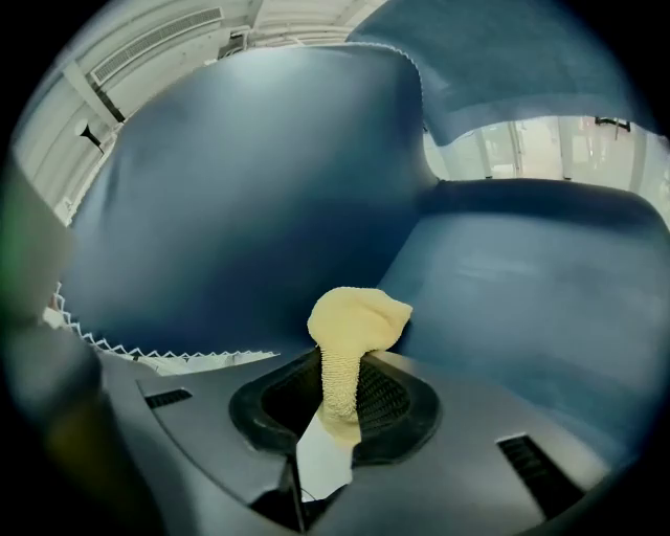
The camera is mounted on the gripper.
Compare the depth of the bunched yellow cloth located at (355,318) and the spot at pixel (411,306); which is closer to the camera?
the bunched yellow cloth located at (355,318)
Tell me if the spot at pixel (404,289) is farther away than the spot at pixel (291,193). Answer yes or no.
yes
How far away does the spot at pixel (204,276) sit from the point where this was shot?
3.9 inches
Looking at this photo, is the spot at pixel (456,342) farther from the camera than the spot at pixel (356,225)? Answer yes or no.
no
Tell me the distance from the camera to the spot at pixel (211,195).
3.6 inches
